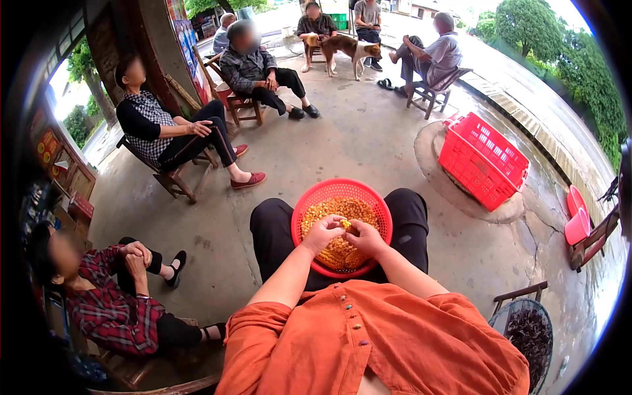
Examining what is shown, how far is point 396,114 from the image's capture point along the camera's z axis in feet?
5.702

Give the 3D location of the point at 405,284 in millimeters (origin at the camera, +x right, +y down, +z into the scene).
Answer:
(182, 215, 412)

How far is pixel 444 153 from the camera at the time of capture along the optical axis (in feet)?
3.932

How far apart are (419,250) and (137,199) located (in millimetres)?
2195

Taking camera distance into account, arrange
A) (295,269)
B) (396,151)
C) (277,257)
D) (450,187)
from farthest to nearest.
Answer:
(396,151) > (450,187) > (277,257) > (295,269)

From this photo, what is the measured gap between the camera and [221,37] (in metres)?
1.631

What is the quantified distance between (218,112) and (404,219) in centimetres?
123.3

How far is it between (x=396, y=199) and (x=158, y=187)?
1.827 m

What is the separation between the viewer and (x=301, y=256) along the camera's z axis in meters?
0.482

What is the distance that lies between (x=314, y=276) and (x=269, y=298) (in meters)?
0.162

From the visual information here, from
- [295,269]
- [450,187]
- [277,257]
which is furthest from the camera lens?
[450,187]

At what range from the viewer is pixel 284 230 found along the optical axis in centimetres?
56.4

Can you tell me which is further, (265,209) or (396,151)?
(396,151)

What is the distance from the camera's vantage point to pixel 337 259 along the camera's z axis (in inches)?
21.95

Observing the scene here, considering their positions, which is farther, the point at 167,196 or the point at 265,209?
the point at 167,196

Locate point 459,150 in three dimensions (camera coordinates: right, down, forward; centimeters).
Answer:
(84.0, -26.5, 106.9)

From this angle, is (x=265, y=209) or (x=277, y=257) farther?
(x=265, y=209)

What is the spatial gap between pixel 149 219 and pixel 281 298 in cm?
153.3

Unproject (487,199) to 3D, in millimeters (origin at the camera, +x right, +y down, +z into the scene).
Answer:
(1083, 48, 1061)

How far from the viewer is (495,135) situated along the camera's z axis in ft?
3.699

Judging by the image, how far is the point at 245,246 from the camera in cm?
102.3

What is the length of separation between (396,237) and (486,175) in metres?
0.935

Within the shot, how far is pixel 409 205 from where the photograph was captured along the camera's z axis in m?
0.590
